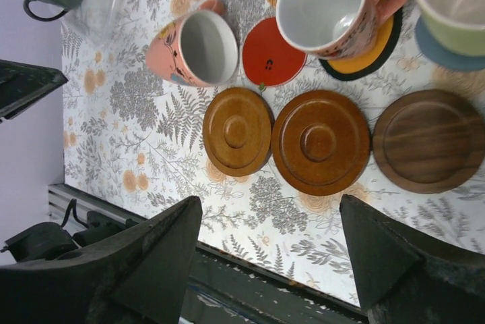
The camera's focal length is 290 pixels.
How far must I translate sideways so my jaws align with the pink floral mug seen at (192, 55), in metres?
0.089 m to the left, more or less.
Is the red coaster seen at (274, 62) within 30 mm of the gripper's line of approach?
Nope
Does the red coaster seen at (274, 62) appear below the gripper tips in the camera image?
Nope.
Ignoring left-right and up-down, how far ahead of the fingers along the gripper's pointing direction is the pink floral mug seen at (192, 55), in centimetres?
Roughly 22.5 cm ahead of the tips.
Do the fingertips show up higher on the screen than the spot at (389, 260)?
Yep.
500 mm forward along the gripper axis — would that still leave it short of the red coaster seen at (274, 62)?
Nope
